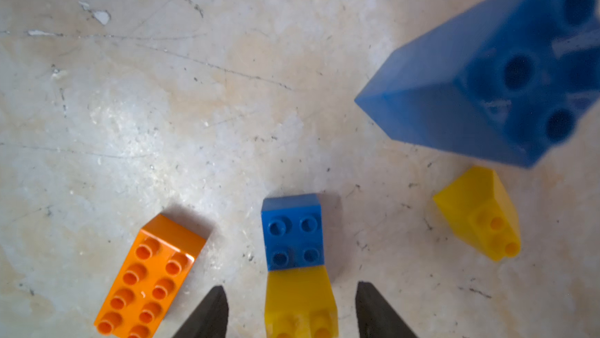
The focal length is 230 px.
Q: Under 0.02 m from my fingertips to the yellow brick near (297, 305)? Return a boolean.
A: true
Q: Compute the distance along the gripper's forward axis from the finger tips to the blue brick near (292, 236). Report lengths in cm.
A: 3.3
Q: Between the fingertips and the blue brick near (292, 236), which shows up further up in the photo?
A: the blue brick near (292, 236)
